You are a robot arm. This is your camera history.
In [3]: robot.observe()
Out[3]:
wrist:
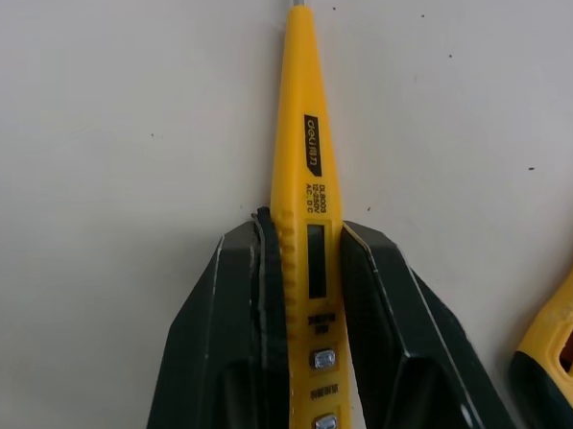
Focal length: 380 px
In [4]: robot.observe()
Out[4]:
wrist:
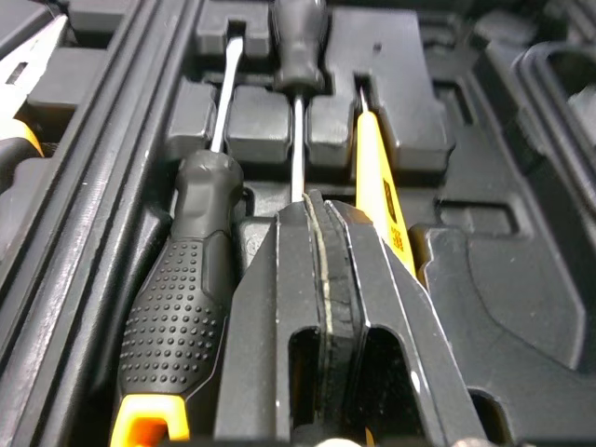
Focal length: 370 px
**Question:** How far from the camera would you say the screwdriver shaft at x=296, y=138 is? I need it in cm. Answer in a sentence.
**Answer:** The picture puts the screwdriver shaft at x=296, y=138 at a depth of 13.4 cm.

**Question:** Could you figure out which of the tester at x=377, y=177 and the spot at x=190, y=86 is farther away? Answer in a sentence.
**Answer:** Of the tester at x=377, y=177 and the spot at x=190, y=86, the camera is farther from the spot at x=190, y=86.

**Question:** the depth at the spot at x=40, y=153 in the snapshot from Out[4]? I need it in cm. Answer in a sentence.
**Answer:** The camera is separated from the spot at x=40, y=153 in the snapshot from Out[4] by 13.0 cm.

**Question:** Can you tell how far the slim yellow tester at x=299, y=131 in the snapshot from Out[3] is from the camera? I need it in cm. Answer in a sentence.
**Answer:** Measured from the camera, the slim yellow tester at x=299, y=131 in the snapshot from Out[3] is 9.3 cm away.

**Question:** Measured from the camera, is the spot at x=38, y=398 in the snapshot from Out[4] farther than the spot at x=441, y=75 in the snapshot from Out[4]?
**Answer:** nope

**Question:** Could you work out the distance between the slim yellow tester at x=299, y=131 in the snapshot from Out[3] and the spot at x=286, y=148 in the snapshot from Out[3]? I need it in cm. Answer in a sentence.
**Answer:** Between the slim yellow tester at x=299, y=131 in the snapshot from Out[3] and the spot at x=286, y=148 in the snapshot from Out[3], the distance is 0.5 cm.

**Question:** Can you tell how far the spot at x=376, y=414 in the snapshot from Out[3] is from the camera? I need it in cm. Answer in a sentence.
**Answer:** The distance from the camera to the spot at x=376, y=414 in the snapshot from Out[3] is 6.9 cm.

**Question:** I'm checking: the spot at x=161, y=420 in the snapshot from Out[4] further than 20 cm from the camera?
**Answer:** nope

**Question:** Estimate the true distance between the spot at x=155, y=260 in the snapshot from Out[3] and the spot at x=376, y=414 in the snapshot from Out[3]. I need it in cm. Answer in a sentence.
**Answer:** The 3D distance between the spot at x=155, y=260 in the snapshot from Out[3] and the spot at x=376, y=414 in the snapshot from Out[3] comes to 6.3 cm.

